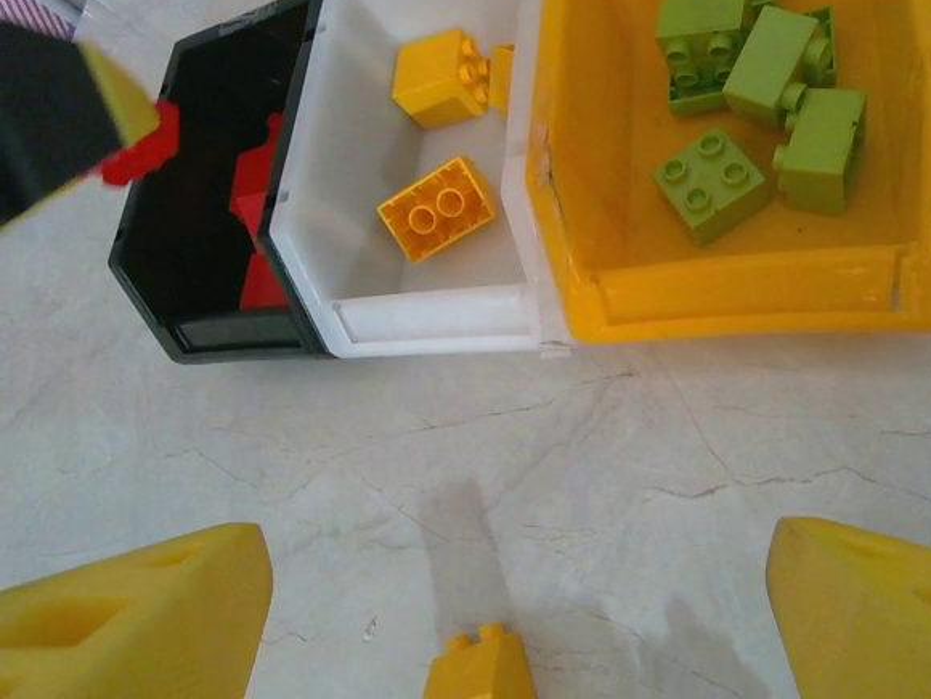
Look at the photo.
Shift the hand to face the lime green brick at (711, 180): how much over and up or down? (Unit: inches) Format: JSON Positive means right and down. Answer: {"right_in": 3.0, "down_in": -0.5}
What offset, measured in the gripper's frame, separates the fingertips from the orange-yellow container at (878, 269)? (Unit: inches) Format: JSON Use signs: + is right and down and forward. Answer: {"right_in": 4.2, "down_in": -0.2, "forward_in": 4.0}
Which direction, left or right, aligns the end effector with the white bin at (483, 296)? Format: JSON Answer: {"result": "left"}
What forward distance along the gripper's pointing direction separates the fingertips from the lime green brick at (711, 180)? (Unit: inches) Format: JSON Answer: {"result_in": 6.6}
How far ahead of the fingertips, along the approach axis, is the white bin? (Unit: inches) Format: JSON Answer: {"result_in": 6.1}
